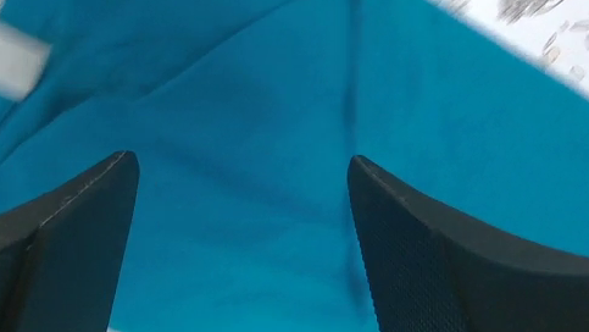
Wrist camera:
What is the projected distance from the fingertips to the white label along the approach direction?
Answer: Still 57 mm.
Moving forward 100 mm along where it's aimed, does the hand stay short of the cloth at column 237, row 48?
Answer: No
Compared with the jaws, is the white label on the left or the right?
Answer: Pretty sure it's left.
